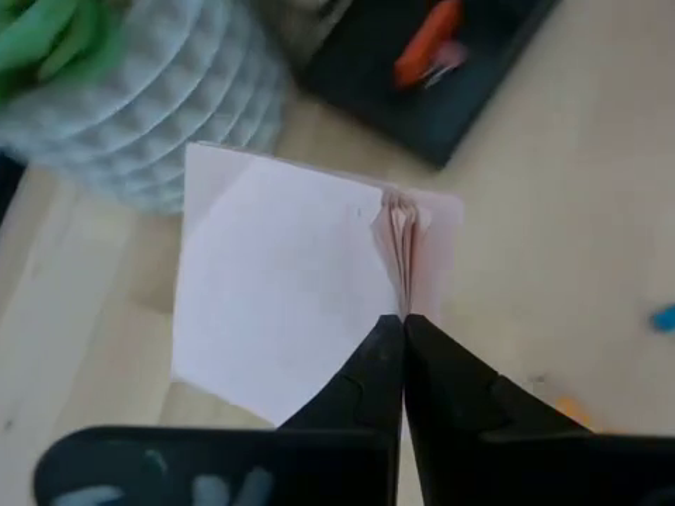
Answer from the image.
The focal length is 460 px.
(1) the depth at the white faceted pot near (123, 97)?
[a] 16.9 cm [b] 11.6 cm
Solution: a
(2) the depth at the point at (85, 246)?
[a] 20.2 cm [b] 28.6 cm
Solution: b
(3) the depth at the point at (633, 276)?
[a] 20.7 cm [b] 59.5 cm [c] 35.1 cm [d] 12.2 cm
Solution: a
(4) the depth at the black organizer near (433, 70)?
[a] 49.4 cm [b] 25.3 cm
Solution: b
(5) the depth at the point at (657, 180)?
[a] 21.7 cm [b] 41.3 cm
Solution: a
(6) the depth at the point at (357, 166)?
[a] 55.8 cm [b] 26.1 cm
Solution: b
